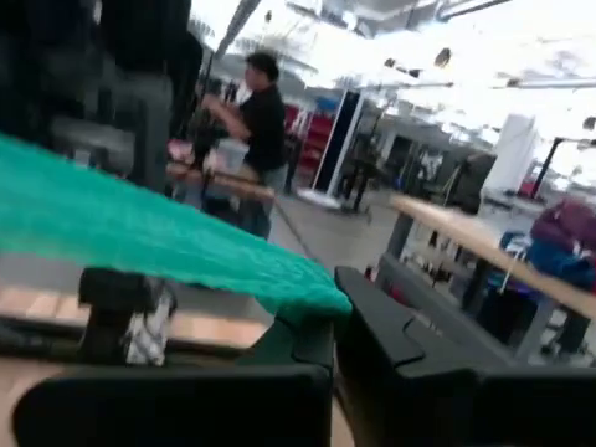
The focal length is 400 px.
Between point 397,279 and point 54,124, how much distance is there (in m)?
1.83

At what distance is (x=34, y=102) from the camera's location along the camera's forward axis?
17.1 centimetres

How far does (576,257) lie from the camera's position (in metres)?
1.10

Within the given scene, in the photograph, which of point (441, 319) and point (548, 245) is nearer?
point (548, 245)

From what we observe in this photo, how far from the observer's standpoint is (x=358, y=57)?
202.35 inches

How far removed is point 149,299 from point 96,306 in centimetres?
6.9

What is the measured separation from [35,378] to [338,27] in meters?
5.29

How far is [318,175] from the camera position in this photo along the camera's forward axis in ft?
15.41

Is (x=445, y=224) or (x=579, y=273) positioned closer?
(x=579, y=273)

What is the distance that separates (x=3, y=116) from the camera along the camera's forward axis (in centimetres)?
16.9

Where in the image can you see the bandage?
(83, 212)

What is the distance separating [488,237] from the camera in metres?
1.48

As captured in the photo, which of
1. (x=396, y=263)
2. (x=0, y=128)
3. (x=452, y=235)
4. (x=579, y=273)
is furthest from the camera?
(x=396, y=263)

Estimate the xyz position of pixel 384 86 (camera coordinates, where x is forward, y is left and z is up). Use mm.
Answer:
(5277, -1136, 1807)

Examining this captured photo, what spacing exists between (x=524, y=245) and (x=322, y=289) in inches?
53.24

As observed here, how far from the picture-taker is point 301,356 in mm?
60

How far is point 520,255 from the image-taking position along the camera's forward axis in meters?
1.23

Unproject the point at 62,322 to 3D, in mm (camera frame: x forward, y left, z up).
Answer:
(597, 357, -150)
